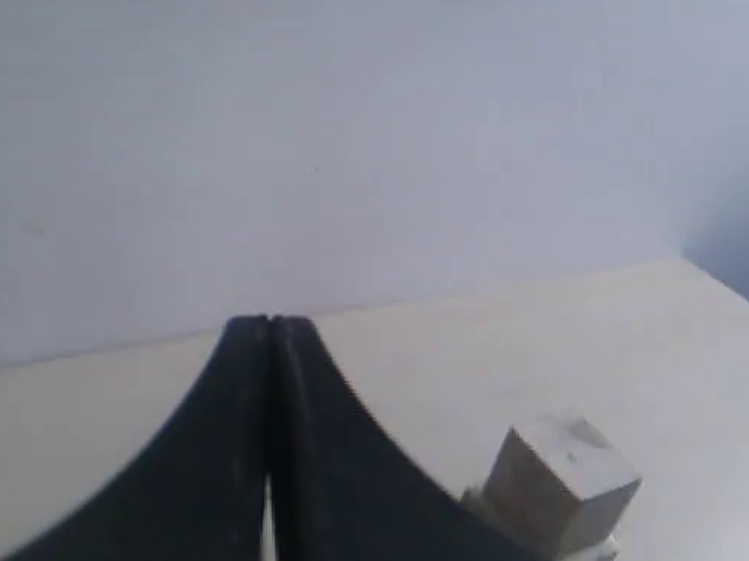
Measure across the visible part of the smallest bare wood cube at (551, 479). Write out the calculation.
Actual size ≈ 6.1 cm
Edges: (501, 445), (616, 524)
Size in the image = sqrt((616 - 501)^2 + (524 - 445)^2) = 140 px
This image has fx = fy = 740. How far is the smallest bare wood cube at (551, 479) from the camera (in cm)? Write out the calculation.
Distance = focal length * actual size / size in the image = 740 * 6.1 / 140 = 32.2 cm
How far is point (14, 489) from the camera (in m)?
0.51
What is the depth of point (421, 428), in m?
0.65
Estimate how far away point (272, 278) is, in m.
0.66
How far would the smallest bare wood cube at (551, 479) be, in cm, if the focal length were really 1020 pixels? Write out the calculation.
Distance = focal length * actual size / size in the image = 1020 * 6.1 / 140 = 44.4 cm
